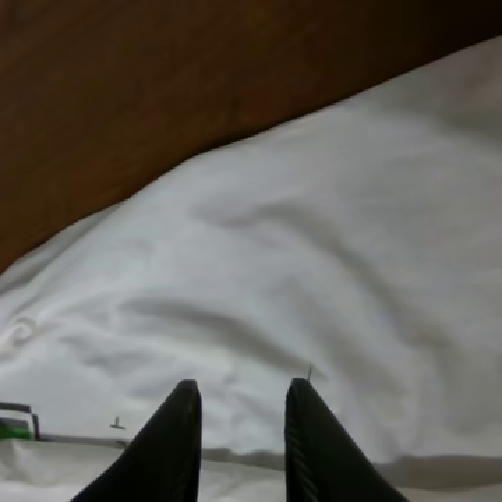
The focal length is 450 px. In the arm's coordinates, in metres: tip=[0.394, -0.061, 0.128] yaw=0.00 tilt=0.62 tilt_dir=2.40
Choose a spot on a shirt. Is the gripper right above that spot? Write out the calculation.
Shirt: at (360, 237)
Going straight down, the gripper lands at: (377, 316)
Gap right in the image ≈ -0.009 m
Gap up in the image ≈ 0.038 m
Image right, in the arm's axes = (cos(yaw), sin(yaw)) = (cos(0.00), sin(0.00)) = (1.000, 0.000)
Image up, in the arm's axes = (-sin(yaw), cos(yaw)) = (0.000, 1.000)
Move = gap right · image right + gap up · image up = -0.009 · (1.000, 0.000) + 0.038 · (0.000, 1.000) = (-0.009, 0.038) m
New position = tip + move = (0.394, -0.061) + (-0.009, 0.038) = (0.385, -0.023) m
Distance to move = √((-0.009)² + 0.038²) = 0.039 m
Lined up (within 0.02 m)? 0.039 ≥ 0.02, so no
